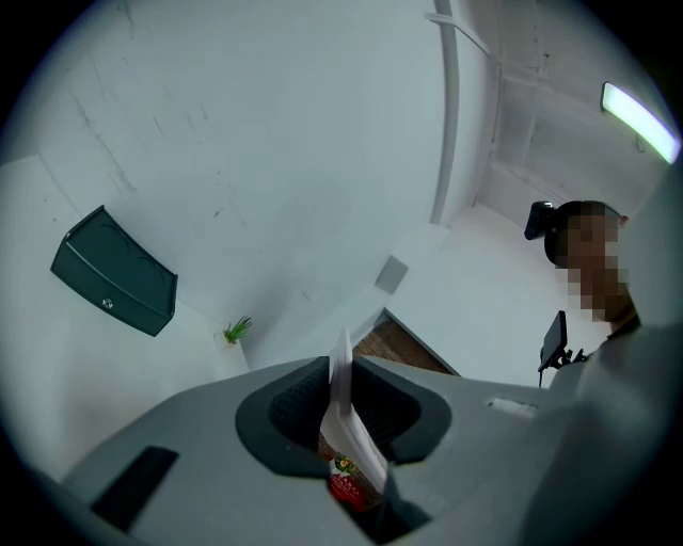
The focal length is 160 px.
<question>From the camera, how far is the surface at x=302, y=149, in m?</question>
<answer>0.368</answer>
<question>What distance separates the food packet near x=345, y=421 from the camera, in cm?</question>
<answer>8.8</answer>
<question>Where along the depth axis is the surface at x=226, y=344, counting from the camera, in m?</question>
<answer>0.401</answer>
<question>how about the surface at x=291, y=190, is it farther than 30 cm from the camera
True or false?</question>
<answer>True</answer>
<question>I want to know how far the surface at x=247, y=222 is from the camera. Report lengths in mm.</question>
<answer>393</answer>
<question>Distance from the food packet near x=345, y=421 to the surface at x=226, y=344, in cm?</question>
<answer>47.7</answer>
